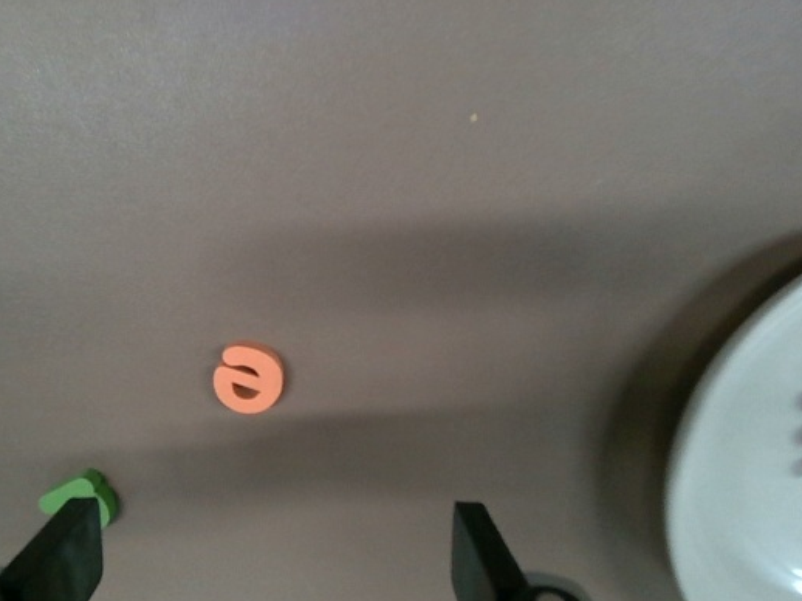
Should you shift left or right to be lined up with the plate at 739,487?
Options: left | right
right
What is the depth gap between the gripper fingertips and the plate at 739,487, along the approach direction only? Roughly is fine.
6 cm
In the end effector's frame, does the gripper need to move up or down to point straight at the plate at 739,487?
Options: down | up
down
